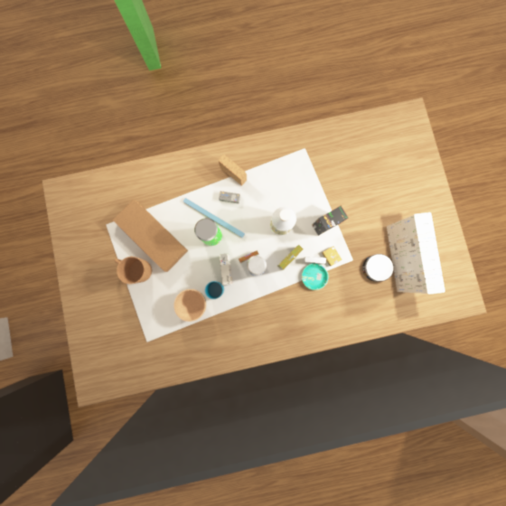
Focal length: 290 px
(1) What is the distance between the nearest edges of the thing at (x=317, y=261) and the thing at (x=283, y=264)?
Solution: 2.0 cm.
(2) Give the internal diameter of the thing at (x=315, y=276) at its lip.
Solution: 7.7 cm.
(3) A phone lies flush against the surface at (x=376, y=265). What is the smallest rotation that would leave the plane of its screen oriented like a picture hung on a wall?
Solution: 90°.
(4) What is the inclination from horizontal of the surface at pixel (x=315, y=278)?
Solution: 0°.
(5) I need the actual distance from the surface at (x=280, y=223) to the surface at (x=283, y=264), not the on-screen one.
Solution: 12.4 cm.
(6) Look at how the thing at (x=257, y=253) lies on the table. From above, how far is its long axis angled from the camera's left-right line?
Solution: 25°.
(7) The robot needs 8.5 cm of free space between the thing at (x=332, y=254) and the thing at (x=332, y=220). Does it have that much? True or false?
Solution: False.
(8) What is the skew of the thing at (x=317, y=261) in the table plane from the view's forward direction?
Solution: 82°.
